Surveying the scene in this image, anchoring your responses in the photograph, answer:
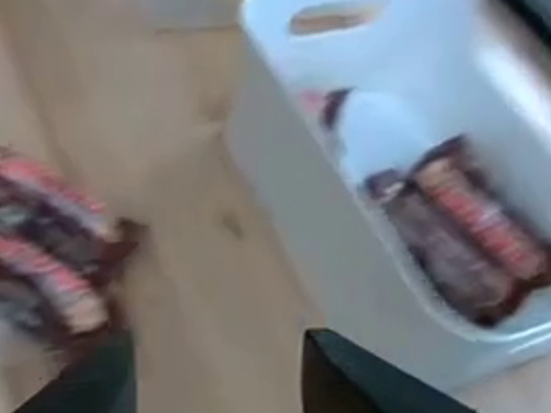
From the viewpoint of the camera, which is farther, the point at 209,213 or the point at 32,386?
the point at 209,213

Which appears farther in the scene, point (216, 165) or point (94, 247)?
point (216, 165)

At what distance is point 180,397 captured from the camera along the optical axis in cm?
27.9

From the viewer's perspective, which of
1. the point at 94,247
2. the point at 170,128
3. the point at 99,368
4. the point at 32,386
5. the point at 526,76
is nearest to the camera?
the point at 99,368

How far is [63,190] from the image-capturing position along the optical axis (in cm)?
30.1

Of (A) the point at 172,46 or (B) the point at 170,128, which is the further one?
(A) the point at 172,46

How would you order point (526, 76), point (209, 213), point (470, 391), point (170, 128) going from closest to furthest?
point (470, 391) → point (209, 213) → point (170, 128) → point (526, 76)

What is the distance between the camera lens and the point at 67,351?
262mm

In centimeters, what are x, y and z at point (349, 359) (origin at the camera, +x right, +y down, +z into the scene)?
(1.0, 2.1, 9.6)

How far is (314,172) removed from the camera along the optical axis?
0.287m

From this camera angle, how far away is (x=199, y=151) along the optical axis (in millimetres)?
367

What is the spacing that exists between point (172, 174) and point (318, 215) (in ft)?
0.308

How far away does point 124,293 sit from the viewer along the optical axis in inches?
11.86

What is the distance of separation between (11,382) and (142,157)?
0.140 m

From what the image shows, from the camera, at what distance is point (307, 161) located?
291mm

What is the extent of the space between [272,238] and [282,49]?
0.099 meters

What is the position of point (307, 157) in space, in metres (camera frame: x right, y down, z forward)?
(0.012, -0.020, 0.290)

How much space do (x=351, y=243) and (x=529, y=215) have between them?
132 mm

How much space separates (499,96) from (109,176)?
20.4 centimetres

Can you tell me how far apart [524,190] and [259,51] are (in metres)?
0.157

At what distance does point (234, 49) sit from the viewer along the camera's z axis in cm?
42.9

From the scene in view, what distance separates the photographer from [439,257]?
329 millimetres

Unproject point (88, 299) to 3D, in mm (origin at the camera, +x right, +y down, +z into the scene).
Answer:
(-78, 38, 273)
